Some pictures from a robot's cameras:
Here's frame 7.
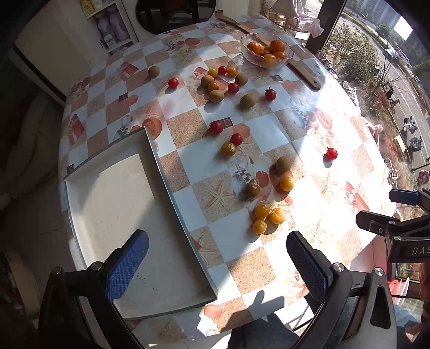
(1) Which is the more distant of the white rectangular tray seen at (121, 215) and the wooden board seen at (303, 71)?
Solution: My answer is the wooden board.
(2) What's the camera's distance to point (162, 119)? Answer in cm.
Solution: Point (162, 119) sits about 28.3 cm away.
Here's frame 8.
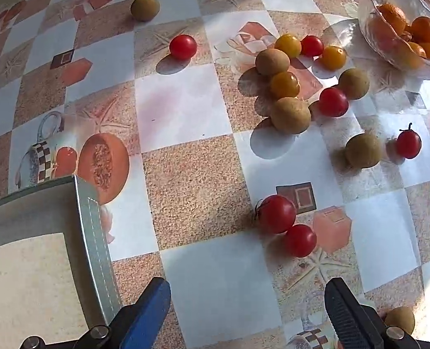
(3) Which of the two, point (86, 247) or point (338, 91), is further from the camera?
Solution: Point (338, 91) is the farther one.
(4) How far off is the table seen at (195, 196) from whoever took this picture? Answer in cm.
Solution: About 16.2 cm.
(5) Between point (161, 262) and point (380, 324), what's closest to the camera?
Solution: I'd say point (380, 324).
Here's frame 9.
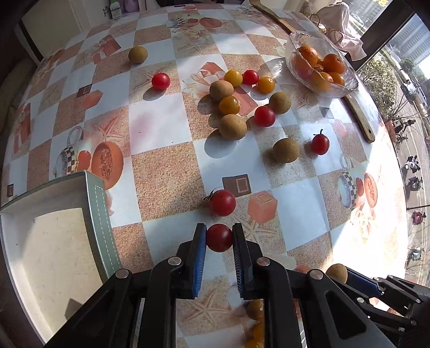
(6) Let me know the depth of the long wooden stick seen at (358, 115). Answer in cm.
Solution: About 20.1 cm.
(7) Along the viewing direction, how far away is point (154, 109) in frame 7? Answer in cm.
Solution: About 28.8 cm from the camera.
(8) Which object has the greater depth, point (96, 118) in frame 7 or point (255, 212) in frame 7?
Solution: Point (96, 118) in frame 7, by depth.
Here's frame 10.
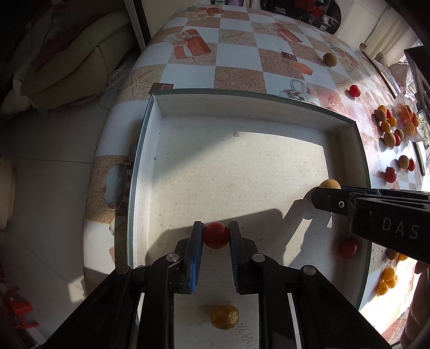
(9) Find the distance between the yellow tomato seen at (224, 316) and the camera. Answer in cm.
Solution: About 9.7 cm from the camera.
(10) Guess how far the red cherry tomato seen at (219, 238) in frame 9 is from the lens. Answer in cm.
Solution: 11.1 cm or so.
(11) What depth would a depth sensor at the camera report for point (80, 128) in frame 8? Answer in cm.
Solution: It's roughly 17.8 cm from the lens.
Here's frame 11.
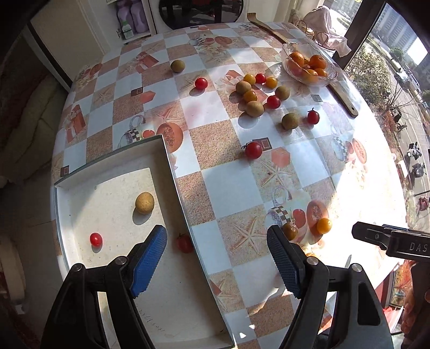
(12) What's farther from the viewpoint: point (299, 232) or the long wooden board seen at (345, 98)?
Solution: That would be the long wooden board seen at (345, 98).
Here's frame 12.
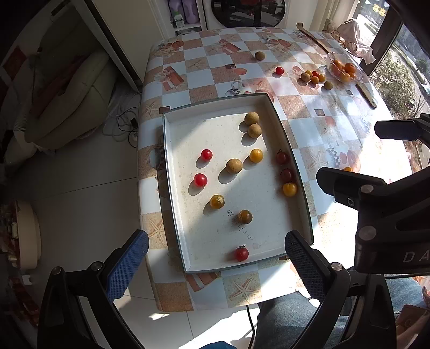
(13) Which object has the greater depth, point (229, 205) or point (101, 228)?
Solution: Point (101, 228), I'd say.
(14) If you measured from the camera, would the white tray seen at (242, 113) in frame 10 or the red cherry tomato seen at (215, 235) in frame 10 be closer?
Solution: It looks like the red cherry tomato is nearer.
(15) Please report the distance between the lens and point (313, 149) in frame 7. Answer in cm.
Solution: 26.4 cm from the camera.
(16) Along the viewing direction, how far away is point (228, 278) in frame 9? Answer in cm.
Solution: Estimated at 14.0 cm.
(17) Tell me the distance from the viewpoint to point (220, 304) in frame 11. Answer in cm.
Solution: That's 17.7 cm.
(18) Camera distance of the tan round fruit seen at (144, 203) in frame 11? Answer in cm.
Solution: That's 18.2 cm.
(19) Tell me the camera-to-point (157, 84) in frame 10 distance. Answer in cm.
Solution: It's roughly 16.0 cm from the lens.
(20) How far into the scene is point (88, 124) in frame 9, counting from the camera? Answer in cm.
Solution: It's about 16.2 cm away.
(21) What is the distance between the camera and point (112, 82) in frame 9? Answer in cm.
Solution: 18.0 cm.
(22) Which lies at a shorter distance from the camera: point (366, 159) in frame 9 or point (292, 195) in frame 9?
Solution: Closer: point (292, 195) in frame 9
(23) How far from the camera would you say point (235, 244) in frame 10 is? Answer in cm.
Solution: That's 9.1 cm.
